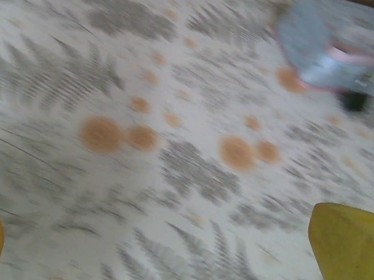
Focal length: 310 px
Question: how far ahead of the gripper tips is the tin near (334, 45) along its axis
Answer: about 31.5 centimetres

Question: Which side would I find the tin near (334, 45) on relative to my fingers, left or right?
Answer: right

